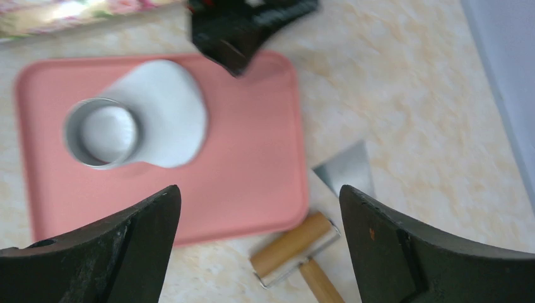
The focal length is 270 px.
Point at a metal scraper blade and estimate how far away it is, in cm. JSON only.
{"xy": [346, 167], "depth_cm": 36.6}
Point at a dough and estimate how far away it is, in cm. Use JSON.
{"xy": [170, 113], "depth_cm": 30.8}
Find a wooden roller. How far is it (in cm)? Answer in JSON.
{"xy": [293, 246], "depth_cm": 32.5}
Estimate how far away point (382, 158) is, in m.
0.377
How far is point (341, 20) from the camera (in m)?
0.362
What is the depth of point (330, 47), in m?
0.360
